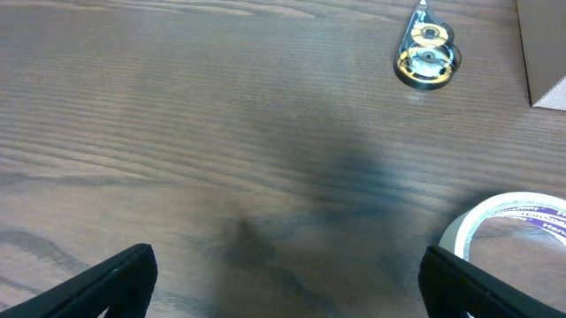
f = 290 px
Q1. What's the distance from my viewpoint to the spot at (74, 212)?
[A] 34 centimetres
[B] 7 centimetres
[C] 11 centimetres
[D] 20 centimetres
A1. D

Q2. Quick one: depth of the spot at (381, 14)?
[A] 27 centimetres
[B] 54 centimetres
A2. A

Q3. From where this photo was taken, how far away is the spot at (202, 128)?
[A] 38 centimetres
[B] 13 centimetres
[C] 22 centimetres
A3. C

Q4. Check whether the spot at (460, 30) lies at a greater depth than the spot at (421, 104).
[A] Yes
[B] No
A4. A

